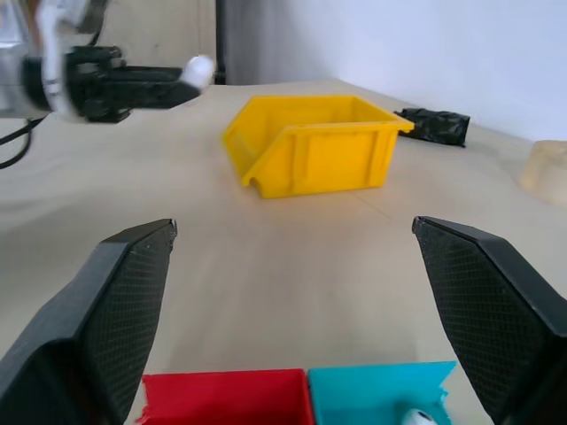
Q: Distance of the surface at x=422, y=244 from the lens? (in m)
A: 0.100 m
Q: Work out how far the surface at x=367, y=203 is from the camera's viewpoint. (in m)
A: 0.370 m
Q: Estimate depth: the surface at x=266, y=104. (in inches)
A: 16.6 in
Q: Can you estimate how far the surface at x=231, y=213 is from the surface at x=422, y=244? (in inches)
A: 9.8 in
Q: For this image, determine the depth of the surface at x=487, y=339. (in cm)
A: 6.9 cm
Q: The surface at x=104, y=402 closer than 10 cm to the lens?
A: Yes
